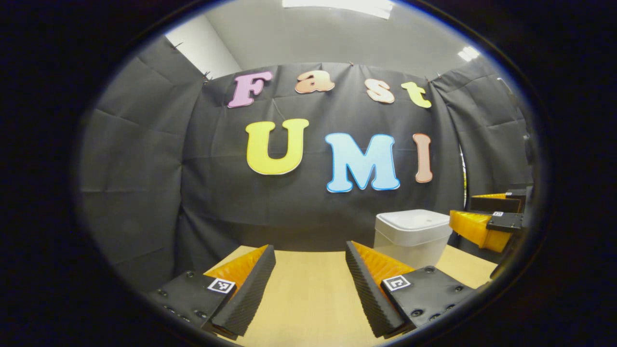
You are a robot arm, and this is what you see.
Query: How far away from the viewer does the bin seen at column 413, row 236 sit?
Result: 29.2 centimetres.
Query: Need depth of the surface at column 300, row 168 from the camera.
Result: 77.8 centimetres.
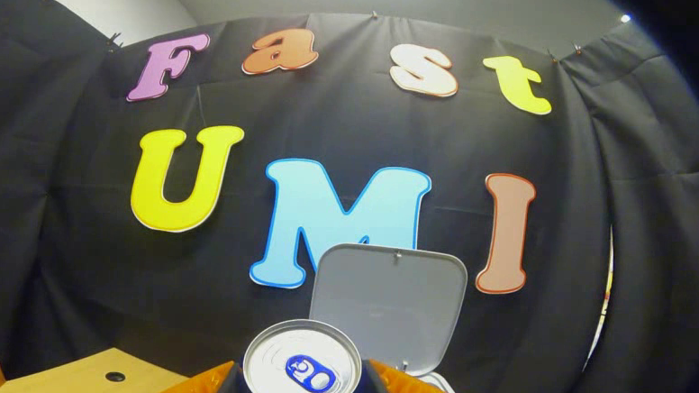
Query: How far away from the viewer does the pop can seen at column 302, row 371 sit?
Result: 10.7 centimetres.
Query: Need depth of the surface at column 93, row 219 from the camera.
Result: 55.8 centimetres.
